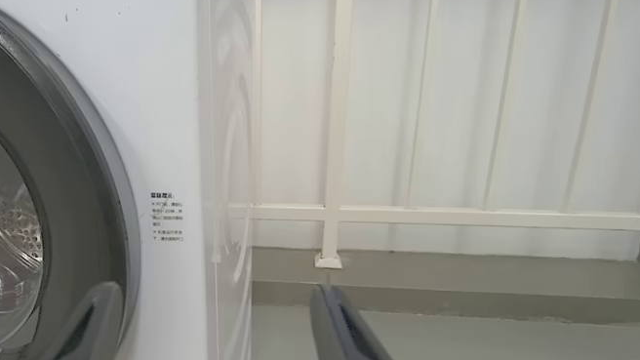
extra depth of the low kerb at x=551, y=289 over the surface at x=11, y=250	0.9 m
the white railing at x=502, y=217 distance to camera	1.3 m
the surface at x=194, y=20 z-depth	0.4 m
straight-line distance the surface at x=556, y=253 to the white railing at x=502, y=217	0.3 m
